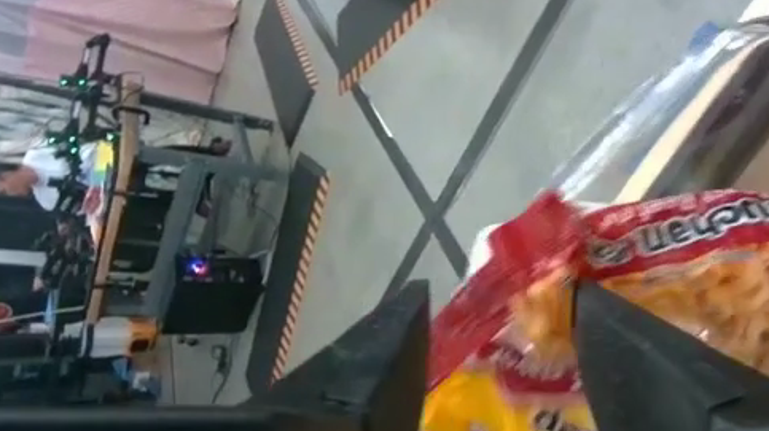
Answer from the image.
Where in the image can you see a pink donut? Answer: Not in the image.
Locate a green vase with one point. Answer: Not found.
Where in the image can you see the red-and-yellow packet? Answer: (706, 287)
